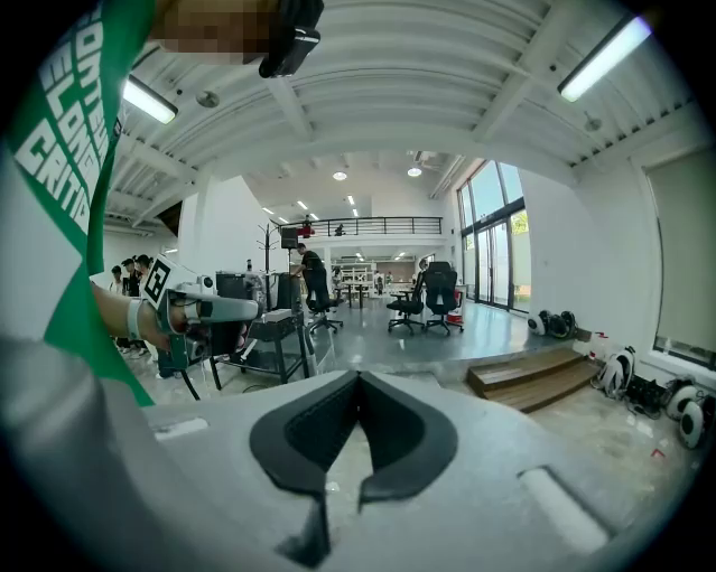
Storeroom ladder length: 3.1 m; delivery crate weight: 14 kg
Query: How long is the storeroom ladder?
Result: The storeroom ladder is 3.1 m long.
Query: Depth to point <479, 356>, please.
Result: Around 1.53 meters.
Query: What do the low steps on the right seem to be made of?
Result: Wood
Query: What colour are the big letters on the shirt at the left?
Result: The big letters are white.
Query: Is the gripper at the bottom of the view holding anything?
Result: No, nothing
